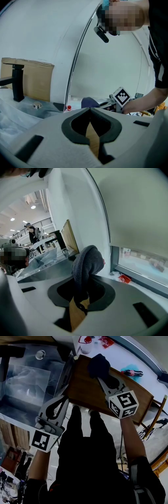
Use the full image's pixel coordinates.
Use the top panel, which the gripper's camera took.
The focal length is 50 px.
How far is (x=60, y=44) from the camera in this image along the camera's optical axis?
0.24 metres

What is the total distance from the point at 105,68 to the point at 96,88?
10.90 inches

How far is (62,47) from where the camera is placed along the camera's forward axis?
24.2 cm

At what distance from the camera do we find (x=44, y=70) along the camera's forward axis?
0.751 feet

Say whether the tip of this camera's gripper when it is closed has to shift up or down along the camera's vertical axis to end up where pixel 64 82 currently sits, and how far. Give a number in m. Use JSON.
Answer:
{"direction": "up", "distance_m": 0.063}

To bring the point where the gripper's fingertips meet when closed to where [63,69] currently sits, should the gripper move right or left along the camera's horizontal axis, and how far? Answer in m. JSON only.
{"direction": "left", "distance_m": 0.136}

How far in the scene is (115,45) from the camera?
559mm

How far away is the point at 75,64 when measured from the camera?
0.48 meters

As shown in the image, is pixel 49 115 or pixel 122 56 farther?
pixel 122 56

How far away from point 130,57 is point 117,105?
1.14 metres

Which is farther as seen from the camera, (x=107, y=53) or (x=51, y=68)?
(x=107, y=53)

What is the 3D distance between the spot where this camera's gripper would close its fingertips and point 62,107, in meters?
0.19

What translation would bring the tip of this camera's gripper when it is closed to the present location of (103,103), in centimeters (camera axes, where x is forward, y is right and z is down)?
(15.8, 9.3, 6.5)

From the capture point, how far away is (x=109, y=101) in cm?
24.4

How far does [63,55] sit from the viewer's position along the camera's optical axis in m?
0.25

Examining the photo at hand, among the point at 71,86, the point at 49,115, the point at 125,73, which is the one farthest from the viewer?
the point at 125,73

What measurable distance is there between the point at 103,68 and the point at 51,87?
0.57m

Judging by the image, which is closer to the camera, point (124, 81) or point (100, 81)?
point (100, 81)

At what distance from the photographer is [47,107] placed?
196 millimetres

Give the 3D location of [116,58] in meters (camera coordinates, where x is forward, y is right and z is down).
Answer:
(0.600, 0.475, -0.379)

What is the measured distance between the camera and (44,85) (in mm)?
240

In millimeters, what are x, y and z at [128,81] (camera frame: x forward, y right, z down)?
(765, 882, -49)

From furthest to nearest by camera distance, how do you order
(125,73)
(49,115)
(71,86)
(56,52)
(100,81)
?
(125,73)
(100,81)
(71,86)
(56,52)
(49,115)

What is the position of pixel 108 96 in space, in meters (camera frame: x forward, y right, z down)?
(0.667, 0.353, 0.179)

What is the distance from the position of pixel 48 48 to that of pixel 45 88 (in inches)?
9.07

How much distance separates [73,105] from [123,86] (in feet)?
3.11

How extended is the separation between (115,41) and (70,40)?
0.77 meters
